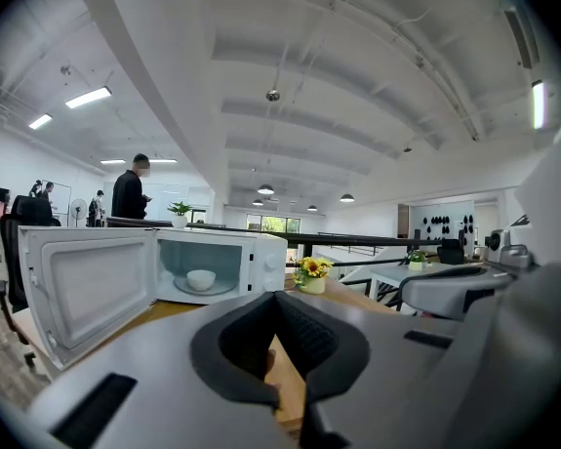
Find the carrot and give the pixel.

This photo doesn't show any carrot.

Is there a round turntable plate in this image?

Yes.

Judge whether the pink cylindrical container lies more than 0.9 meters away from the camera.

This image doesn't seem to have a pink cylindrical container in it.

